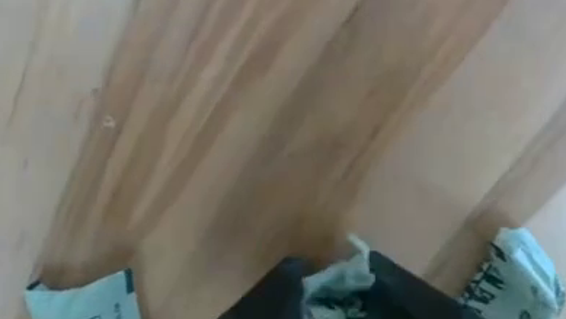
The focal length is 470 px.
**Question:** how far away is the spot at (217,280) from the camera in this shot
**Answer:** about 109 millimeters

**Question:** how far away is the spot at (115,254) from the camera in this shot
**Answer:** about 105 millimeters

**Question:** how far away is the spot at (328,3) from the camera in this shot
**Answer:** about 92 millimeters

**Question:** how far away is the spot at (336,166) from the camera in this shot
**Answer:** about 102 millimeters

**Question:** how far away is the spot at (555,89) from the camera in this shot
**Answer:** about 99 millimeters

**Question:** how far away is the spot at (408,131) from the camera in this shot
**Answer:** about 100 millimeters

